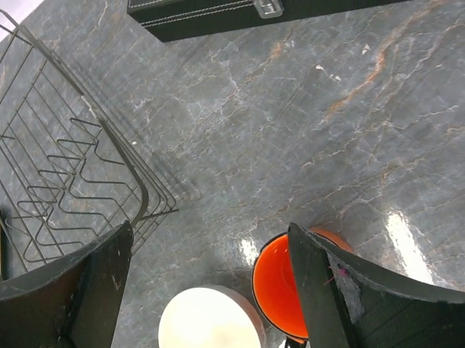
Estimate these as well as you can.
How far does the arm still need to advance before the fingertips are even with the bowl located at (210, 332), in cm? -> 1.8cm
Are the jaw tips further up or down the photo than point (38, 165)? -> down
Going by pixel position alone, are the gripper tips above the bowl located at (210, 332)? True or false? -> true
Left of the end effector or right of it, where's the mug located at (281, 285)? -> right
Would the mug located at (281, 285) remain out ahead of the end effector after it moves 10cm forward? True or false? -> false
